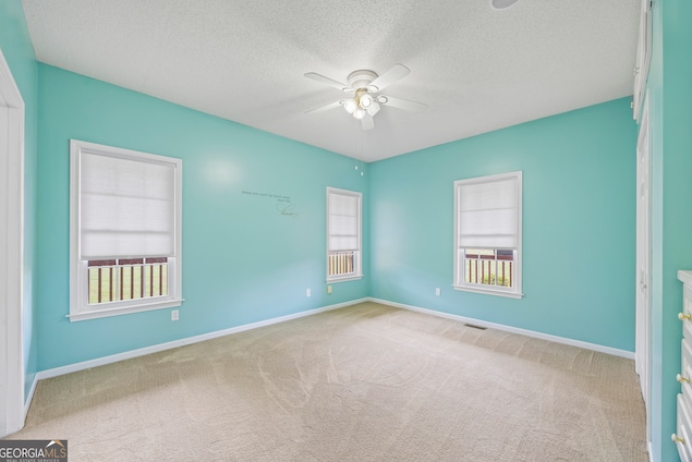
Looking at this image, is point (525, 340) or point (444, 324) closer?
point (525, 340)

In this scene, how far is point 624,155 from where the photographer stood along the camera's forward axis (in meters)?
3.09

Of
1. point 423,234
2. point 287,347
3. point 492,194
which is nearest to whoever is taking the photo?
point 287,347

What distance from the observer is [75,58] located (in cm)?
249

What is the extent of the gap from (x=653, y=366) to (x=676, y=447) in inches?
14.5

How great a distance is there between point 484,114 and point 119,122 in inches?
158

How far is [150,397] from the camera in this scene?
2.32 m

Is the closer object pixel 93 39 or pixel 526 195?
pixel 93 39

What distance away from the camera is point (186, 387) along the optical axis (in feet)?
8.12

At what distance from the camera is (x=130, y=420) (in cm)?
204

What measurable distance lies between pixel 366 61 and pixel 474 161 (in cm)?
252

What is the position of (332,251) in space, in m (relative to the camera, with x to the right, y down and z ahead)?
(-0.22, 0.35, 5.12)

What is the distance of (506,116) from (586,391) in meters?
2.96

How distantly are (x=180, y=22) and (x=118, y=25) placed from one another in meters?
0.47

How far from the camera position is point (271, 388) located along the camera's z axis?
2.47 meters

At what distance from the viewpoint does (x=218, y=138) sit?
369cm

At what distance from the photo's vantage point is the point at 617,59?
2.41 meters

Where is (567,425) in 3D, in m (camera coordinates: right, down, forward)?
(1.50, 1.32, 1.98)

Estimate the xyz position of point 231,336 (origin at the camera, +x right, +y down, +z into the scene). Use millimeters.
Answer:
(-1438, 1326, 3699)

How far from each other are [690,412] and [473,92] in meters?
2.82

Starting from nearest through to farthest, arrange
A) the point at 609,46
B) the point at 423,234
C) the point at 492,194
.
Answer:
1. the point at 609,46
2. the point at 492,194
3. the point at 423,234

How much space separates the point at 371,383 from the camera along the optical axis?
2.55 metres

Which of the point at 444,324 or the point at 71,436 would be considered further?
the point at 444,324
